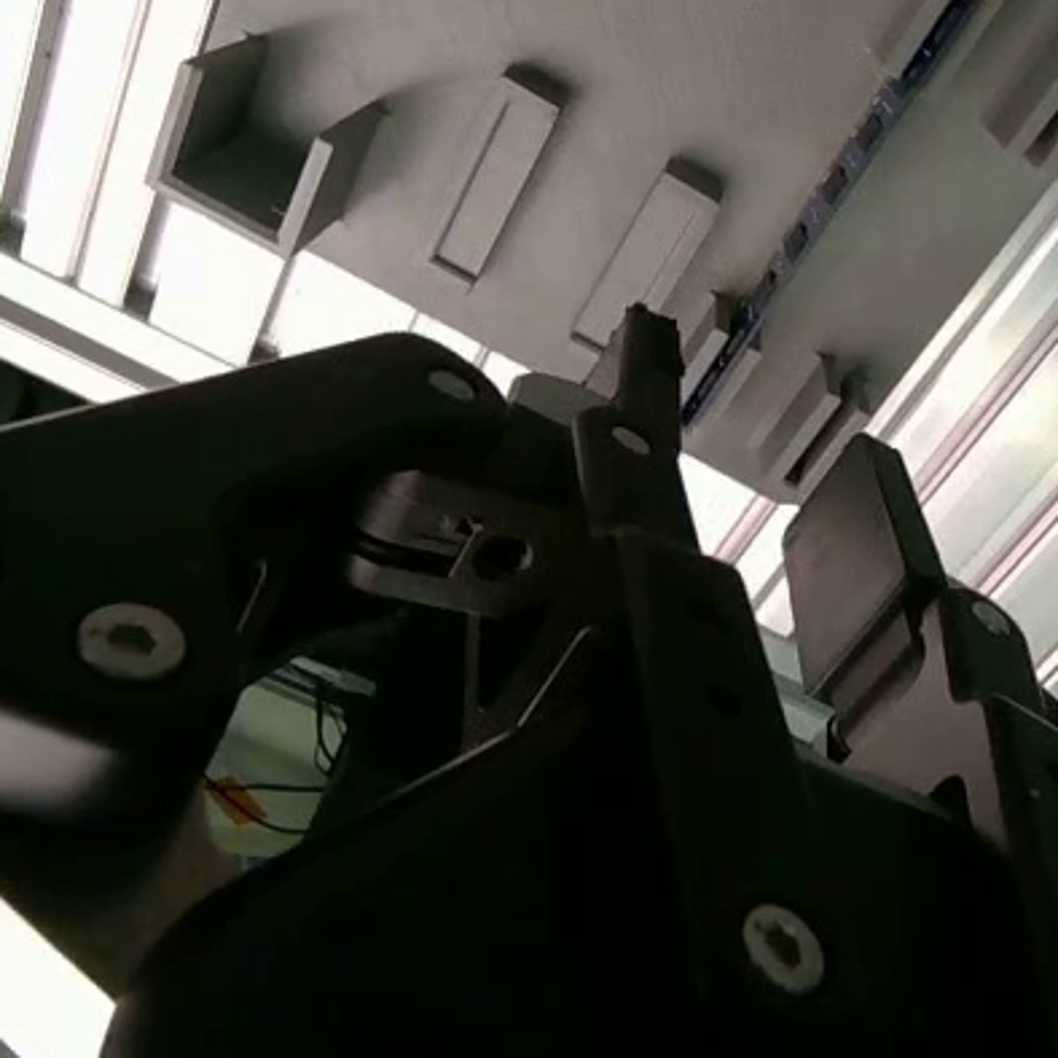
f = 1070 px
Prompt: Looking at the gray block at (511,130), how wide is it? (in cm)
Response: 1.7 centimetres.

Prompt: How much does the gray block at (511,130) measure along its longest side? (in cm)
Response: 5.6 centimetres.

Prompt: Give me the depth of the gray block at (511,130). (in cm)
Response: 27.1 centimetres.

